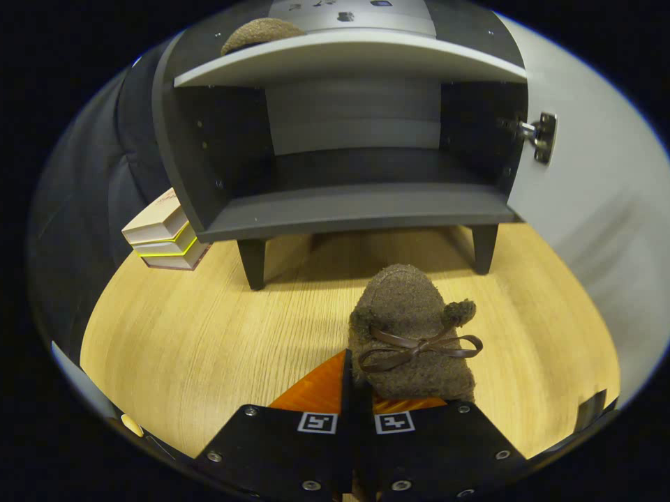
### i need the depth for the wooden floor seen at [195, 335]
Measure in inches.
8.8

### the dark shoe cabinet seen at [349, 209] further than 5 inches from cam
yes

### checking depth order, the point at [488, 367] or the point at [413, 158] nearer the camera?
point at [488, 367]

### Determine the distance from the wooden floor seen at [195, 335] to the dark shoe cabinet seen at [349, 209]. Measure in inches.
9.6

